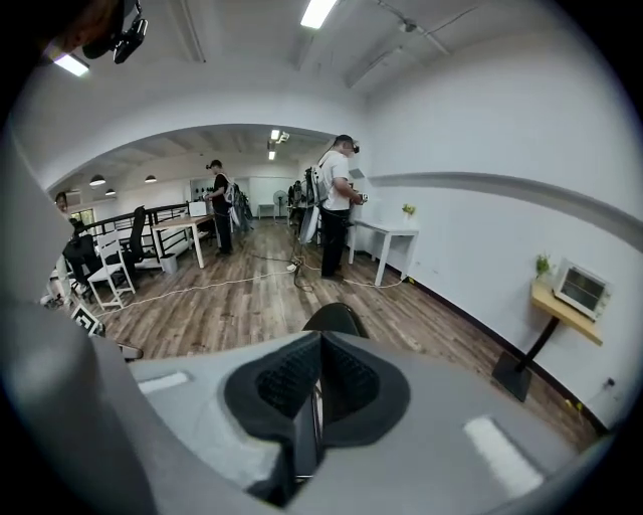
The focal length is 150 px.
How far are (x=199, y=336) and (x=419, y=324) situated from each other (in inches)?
79.47

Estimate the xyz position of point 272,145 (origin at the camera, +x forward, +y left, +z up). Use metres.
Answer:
(4.284, 1.651, 3.765)

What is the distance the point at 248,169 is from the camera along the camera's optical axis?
5.531m

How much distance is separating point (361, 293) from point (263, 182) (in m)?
6.271

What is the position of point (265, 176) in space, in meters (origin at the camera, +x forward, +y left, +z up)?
(5.855, 2.418, 3.481)

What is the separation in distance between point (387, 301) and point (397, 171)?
1817 millimetres

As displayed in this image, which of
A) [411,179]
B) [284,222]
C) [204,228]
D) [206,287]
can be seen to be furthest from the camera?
[284,222]

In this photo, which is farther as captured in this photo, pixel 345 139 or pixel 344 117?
pixel 344 117

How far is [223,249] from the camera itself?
2.691 m

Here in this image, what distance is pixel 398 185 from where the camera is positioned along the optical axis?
206.4 cm

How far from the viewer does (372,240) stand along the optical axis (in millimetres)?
2818

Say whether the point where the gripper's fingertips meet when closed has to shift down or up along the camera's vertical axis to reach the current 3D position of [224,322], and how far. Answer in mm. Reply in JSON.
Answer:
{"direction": "down", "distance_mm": 541}

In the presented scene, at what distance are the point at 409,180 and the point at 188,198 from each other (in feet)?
32.754

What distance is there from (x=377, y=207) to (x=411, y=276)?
1.323m

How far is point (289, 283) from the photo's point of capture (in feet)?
6.322

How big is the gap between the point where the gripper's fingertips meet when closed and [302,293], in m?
1.684

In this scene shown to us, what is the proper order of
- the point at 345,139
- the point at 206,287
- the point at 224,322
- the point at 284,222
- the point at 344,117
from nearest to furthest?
the point at 224,322 < the point at 345,139 < the point at 206,287 < the point at 344,117 < the point at 284,222

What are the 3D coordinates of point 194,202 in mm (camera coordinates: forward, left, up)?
(2159, 2287, 982)

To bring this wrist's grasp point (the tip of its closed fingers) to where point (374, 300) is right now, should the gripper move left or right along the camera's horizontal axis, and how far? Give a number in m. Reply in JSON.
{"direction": "right", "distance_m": 0.612}

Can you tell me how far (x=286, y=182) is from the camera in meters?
6.253

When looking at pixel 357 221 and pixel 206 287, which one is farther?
pixel 357 221

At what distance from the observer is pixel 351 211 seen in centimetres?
310.5

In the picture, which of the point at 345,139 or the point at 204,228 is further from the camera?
the point at 204,228

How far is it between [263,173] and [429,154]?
6.264 meters

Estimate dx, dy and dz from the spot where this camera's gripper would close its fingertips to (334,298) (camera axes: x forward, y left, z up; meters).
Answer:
(1.572, -0.144, -0.410)

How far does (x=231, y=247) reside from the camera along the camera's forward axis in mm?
2845

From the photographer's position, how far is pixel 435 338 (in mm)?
1098
